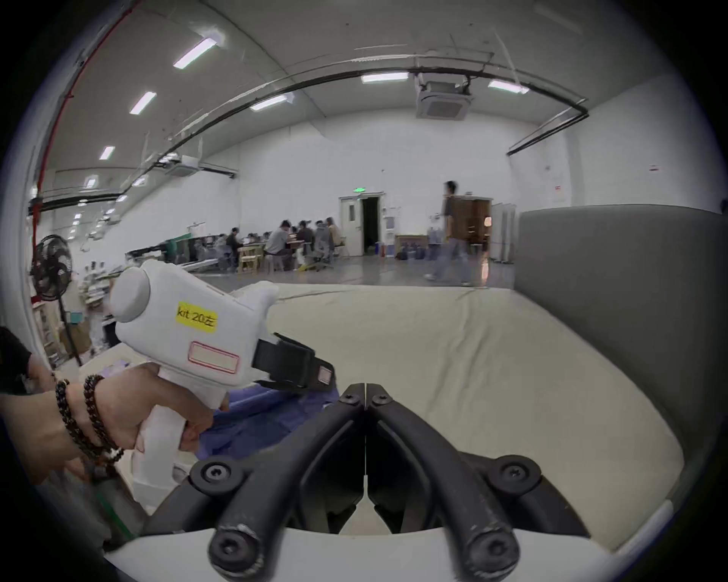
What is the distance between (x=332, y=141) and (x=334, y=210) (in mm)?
2581

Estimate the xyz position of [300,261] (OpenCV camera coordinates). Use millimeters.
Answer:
(-1495, -700, 4917)

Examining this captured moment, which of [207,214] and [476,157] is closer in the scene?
[476,157]

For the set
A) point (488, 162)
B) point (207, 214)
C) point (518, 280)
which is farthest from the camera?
point (207, 214)

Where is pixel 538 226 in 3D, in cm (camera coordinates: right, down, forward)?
(91.4, -33.9, 84.7)

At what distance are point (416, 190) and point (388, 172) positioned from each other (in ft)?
3.597

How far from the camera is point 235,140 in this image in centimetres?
643.6

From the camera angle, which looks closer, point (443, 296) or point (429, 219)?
point (443, 296)

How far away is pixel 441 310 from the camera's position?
93.7cm

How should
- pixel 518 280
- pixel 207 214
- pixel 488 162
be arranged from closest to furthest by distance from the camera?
pixel 518 280, pixel 488 162, pixel 207 214

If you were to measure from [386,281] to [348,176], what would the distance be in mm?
4705

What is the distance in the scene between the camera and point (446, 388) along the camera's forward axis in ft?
1.486

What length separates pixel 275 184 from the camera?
703.2 centimetres

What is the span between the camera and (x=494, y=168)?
556.7 cm

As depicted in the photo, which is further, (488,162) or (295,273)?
(488,162)

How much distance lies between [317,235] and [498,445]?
4887 millimetres

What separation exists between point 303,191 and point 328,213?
4.278ft

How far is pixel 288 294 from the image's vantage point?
1.266 metres

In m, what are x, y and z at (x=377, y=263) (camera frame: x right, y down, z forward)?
(0.363, -0.759, 5.848)

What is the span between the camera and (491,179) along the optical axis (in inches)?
224.75

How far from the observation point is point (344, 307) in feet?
3.329

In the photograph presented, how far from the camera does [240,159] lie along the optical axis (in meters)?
6.960

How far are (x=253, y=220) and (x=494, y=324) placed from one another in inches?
347.53
